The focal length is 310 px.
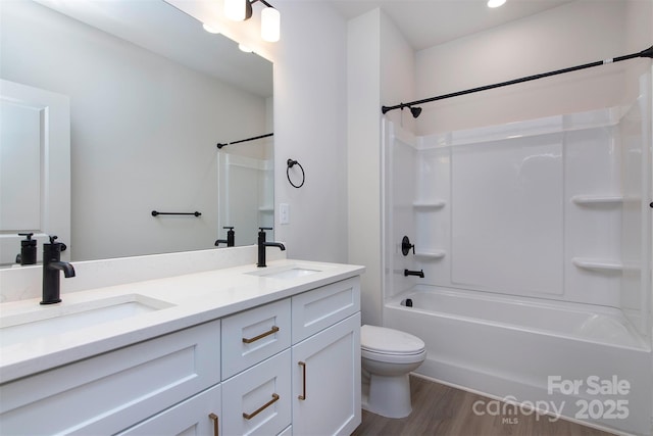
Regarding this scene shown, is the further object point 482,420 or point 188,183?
point 482,420

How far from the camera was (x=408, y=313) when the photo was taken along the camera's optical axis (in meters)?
2.25

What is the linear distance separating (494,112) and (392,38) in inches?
42.9

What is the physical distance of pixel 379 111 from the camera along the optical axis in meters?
2.32

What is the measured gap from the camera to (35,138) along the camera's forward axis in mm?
1003

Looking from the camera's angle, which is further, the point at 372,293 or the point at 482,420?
the point at 372,293

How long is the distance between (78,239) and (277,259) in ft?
3.18

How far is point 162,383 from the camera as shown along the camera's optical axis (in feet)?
2.42

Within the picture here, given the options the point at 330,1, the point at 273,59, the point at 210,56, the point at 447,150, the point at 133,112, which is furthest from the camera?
the point at 447,150

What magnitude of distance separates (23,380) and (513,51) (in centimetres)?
338

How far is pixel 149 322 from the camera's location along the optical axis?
72cm

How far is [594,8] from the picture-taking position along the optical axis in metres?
2.27

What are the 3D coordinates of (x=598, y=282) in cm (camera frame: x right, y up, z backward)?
(195, -46, -220)

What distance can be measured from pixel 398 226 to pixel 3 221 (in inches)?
87.7

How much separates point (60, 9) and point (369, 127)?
181 cm

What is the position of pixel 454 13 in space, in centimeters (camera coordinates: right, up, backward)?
(100, 160, -241)

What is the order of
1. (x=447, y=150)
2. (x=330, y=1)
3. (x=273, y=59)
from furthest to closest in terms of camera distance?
(x=447, y=150)
(x=330, y=1)
(x=273, y=59)

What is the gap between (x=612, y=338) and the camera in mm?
1827

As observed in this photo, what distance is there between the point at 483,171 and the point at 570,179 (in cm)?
60

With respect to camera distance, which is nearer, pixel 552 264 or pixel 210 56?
pixel 210 56

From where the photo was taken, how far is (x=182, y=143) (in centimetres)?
143

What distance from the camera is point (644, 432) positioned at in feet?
5.14

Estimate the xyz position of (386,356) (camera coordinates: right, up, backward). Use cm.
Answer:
(33, -76, -169)
